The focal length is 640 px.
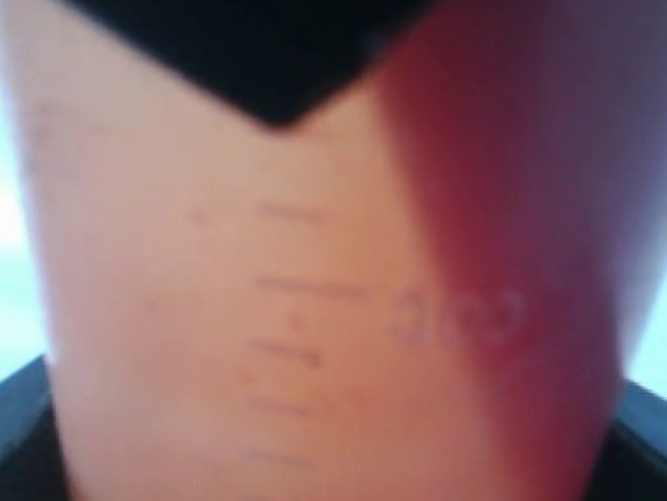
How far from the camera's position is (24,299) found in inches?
18.45

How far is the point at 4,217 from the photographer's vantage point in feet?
1.47

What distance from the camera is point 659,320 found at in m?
0.44

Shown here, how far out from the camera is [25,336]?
47.8 cm

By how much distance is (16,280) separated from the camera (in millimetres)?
464
